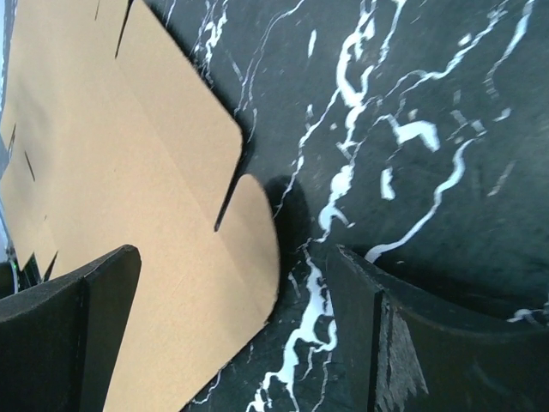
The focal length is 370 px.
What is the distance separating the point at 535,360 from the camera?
0.161 feet

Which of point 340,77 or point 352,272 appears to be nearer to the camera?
point 352,272

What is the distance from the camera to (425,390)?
71 mm

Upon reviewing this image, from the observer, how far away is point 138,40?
26.0 centimetres

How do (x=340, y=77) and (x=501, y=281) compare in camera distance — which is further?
(x=340, y=77)

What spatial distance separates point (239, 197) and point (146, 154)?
0.108 meters

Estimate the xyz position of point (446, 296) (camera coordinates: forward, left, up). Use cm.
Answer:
(12.6, -5.7, -3.0)

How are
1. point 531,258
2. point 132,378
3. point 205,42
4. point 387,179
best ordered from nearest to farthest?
point 531,258 → point 387,179 → point 205,42 → point 132,378

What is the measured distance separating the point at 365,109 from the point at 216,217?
4.04 inches

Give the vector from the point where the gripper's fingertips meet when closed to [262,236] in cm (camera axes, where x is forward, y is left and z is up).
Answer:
(3.5, -1.1, 0.4)

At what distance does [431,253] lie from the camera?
12.9cm

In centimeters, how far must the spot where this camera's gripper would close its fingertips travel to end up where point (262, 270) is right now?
4.0

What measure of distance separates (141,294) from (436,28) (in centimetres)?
24.8

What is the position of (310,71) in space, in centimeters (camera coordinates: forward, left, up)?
(16.0, -1.5, 5.7)

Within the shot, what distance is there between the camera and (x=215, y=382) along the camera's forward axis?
218 mm

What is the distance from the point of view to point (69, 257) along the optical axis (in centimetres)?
39.1

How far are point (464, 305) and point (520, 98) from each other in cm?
6.5

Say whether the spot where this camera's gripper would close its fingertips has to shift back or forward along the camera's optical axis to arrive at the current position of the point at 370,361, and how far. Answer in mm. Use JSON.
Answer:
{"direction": "back", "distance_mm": 47}

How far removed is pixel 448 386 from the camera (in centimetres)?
6.4

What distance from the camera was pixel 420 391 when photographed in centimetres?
7.3

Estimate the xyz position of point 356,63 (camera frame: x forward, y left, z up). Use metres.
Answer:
(0.145, -0.031, 0.055)

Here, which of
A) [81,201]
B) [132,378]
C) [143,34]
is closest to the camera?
[143,34]

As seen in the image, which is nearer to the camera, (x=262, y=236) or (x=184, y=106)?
(x=262, y=236)

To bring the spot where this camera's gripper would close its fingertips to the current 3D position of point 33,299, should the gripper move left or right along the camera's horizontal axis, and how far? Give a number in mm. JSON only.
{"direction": "left", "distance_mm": 39}

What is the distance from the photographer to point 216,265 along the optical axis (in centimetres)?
21.0

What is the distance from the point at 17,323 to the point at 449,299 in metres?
0.122
